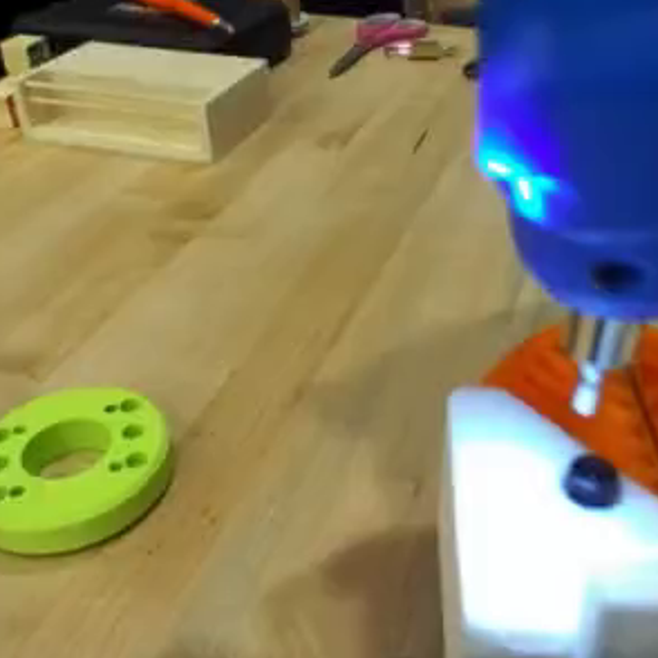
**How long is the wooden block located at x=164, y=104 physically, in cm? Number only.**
21

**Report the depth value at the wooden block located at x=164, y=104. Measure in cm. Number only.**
65

